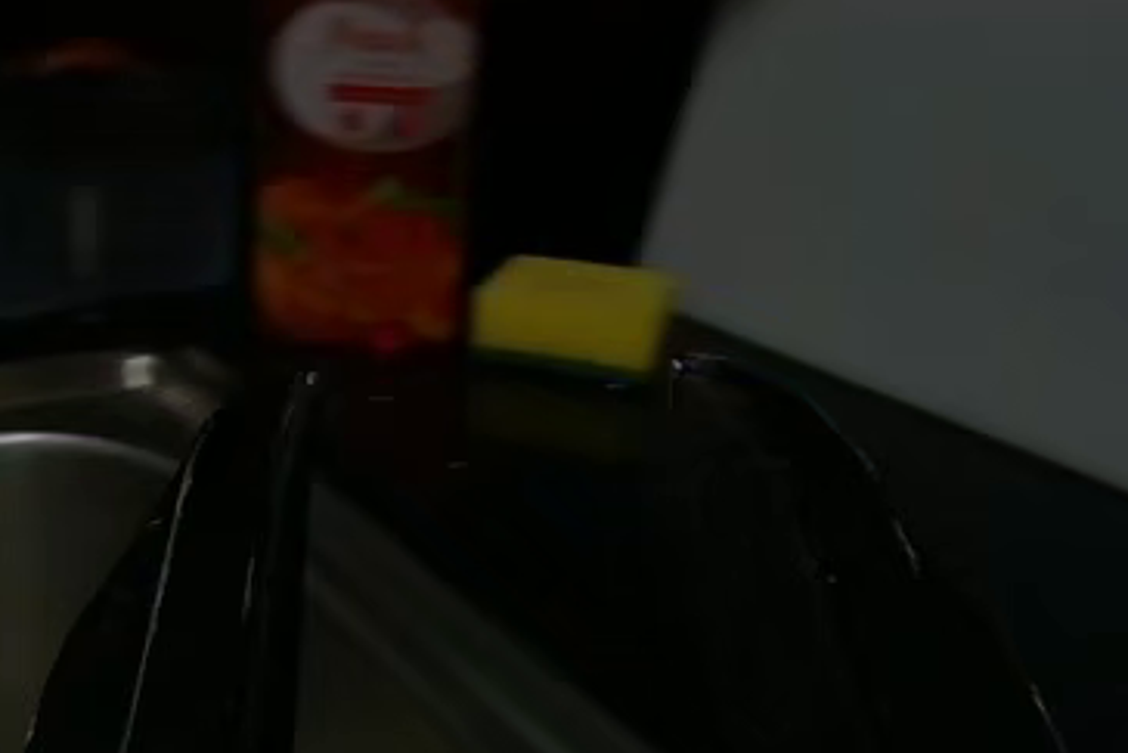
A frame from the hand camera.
Check the length of the yellow sponge. Answer: close to 7.8 cm
The red pump bottle is how far from the camera? Answer: The red pump bottle sits about 48.8 cm away.
Distance, the red pump bottle to the yellow sponge? Answer: Looks like 11.2 cm.
